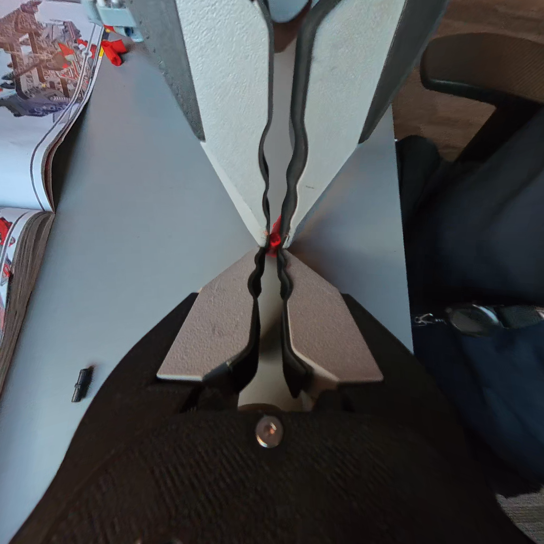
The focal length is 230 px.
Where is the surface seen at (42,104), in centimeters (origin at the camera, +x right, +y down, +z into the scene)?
(-16.1, -11.8, 16.0)

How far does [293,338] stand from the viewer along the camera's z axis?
7.6 cm

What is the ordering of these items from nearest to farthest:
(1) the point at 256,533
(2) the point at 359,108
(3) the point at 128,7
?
1. (1) the point at 256,533
2. (3) the point at 128,7
3. (2) the point at 359,108

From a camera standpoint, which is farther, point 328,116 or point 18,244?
point 18,244

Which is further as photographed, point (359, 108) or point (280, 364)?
point (280, 364)

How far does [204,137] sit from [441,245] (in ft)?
0.642

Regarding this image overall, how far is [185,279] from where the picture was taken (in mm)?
145

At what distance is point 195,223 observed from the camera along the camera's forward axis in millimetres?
155

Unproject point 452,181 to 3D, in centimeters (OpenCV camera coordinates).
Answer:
(17.4, -8.7, 22.0)

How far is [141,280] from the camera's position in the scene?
143 mm

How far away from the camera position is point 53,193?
151mm

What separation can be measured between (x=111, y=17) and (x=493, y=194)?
279 millimetres

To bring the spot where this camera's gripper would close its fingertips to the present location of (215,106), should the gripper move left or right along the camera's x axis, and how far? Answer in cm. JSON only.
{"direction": "left", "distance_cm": 1.9}

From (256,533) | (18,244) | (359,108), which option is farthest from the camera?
(18,244)

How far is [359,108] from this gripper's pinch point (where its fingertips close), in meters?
0.089

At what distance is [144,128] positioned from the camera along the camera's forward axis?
0.169 metres

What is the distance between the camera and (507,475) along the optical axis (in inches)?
8.26

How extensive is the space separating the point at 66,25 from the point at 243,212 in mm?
237

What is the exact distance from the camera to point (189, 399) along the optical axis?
6.0 centimetres

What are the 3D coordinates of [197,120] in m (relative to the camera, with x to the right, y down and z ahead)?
(-0.026, -0.053, 0.080)

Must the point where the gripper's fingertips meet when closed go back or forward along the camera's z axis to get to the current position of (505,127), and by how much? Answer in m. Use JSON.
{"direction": "forward", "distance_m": 0.152}

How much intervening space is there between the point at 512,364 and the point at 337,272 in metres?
0.124

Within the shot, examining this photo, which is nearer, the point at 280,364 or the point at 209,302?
the point at 209,302

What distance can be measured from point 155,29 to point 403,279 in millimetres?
172

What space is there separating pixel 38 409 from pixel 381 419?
0.169m

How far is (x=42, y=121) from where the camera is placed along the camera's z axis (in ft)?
0.498

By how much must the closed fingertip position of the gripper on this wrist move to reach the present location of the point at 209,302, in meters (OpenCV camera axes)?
(-0.025, 0.027, -0.062)
